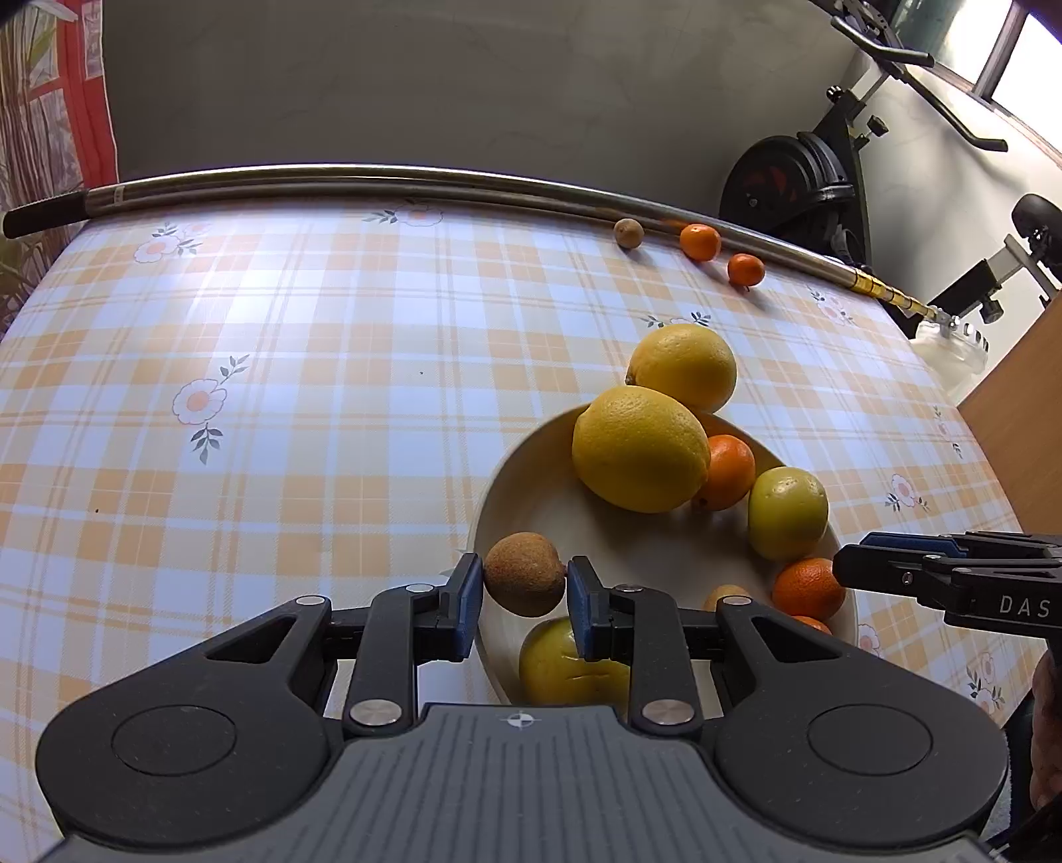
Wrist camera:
**Question:** how far and which way, in camera directions (left/right, up/down, forward/back), is the small brown fruit located at x=522, y=567 from the big lemon located at x=639, y=451?
A. right 5 centimetres, then down 3 centimetres, then back 6 centimetres B. right 5 centimetres, then up 3 centimetres, then back 6 centimetres C. left 5 centimetres, then up 3 centimetres, then back 6 centimetres D. left 5 centimetres, then down 3 centimetres, then back 6 centimetres
**Answer:** D

**Question:** If the gripper fingers can only open to 3 centimetres, is the big lemon too wide to fit between them?
A. Yes B. No
**Answer:** A

